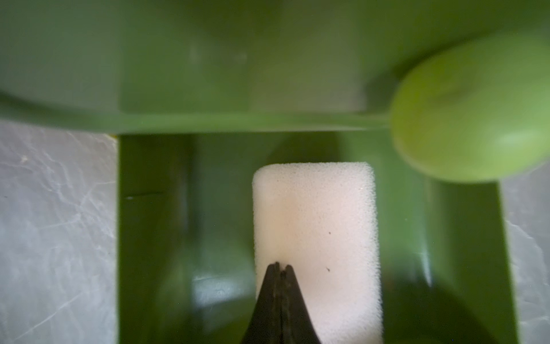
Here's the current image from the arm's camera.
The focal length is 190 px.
The white sponge seen at (x=315, y=226) and the pulled-out bottom drawer seen at (x=149, y=238): distance? Answer: 0.084 metres
Tell me how far into the scene the white sponge seen at (x=315, y=226) sits, measured from the camera. Answer: 0.099 metres
Pixel (x=351, y=231) and pixel (x=205, y=225): distance? Answer: 0.091 metres
How far off is the pulled-out bottom drawer seen at (x=149, y=238) from whoever took this picture? Answer: 0.096 metres
Please report the distance between the lens and pixel (x=117, y=247). Answer: 0.079 metres
Range to pixel (x=205, y=225)? Answer: 0.129 metres
